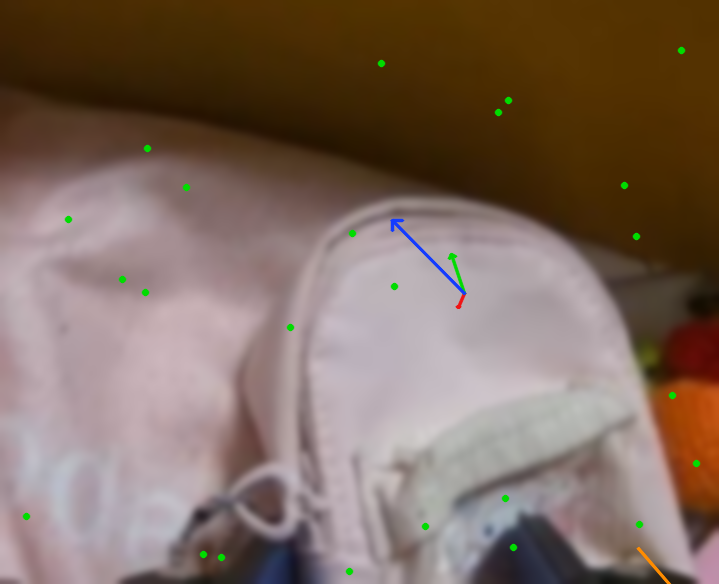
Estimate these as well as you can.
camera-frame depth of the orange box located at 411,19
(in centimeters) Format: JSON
{"estimate_cm": 15.4}

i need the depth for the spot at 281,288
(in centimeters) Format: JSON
{"estimate_cm": 17.5}

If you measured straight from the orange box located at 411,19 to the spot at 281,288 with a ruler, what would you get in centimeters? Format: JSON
{"estimate_cm": 6.2}

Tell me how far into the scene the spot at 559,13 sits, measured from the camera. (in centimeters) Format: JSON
{"estimate_cm": 14.9}

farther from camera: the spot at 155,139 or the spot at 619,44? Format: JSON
{"estimate": "spot at 155,139"}

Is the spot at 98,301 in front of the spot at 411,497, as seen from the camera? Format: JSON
{"estimate": false}

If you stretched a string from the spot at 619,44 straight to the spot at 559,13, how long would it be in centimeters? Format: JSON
{"estimate_cm": 1.5}

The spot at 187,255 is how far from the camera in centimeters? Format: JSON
{"estimate_cm": 17.0}

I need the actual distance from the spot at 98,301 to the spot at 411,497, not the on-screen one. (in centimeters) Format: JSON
{"estimate_cm": 7.2}

